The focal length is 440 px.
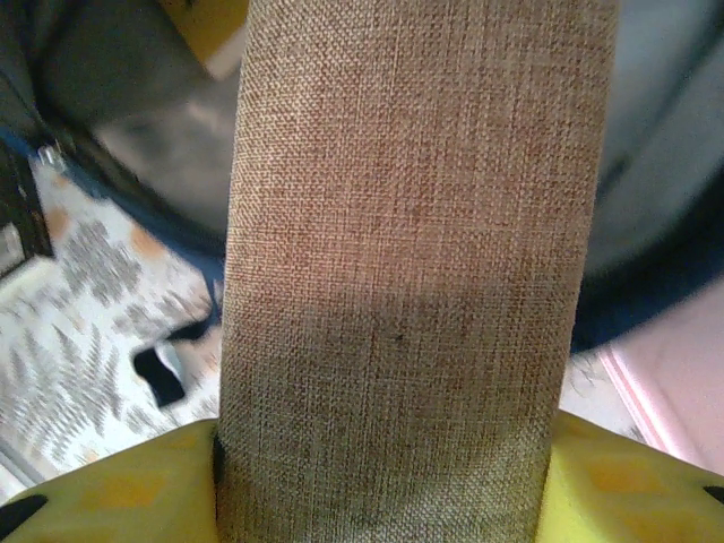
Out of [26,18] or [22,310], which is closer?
[26,18]

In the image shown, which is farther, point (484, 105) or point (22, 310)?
point (22, 310)

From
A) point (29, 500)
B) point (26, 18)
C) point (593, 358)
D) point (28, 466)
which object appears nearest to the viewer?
point (29, 500)

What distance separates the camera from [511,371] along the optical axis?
0.071m

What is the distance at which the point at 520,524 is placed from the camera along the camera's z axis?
0.074m

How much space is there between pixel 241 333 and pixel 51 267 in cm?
35.9

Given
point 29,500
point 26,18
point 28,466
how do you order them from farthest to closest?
1. point 28,466
2. point 26,18
3. point 29,500

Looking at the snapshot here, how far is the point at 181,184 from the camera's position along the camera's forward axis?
0.190 meters

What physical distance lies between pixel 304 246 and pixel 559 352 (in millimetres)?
44

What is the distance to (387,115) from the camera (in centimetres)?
6.8

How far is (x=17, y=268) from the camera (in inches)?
13.50

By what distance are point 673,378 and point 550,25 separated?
165mm

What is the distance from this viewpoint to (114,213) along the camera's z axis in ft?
1.100

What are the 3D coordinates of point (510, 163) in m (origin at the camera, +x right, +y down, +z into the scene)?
(0.022, -0.016, 0.067)

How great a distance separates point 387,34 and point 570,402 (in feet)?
0.658

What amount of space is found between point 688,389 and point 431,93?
174 mm

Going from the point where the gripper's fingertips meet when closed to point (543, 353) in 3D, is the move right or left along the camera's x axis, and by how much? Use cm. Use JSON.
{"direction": "right", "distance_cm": 2.7}

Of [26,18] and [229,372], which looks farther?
[26,18]

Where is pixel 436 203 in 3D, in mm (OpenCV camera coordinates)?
(11, -10, 68)

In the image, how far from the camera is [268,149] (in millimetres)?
72

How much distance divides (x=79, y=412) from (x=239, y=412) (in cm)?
31.4

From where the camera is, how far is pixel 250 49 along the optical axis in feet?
0.239

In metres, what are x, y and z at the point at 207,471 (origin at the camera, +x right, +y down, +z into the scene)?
(-0.028, 0.036, 0.078)

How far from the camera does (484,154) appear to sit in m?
0.067

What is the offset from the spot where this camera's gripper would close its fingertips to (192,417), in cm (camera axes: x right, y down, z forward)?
(-11.2, 5.9, 19.0)

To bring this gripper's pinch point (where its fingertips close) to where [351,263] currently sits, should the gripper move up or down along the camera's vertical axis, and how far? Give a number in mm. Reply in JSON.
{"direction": "up", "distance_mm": 37}

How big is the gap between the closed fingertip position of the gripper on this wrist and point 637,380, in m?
0.140
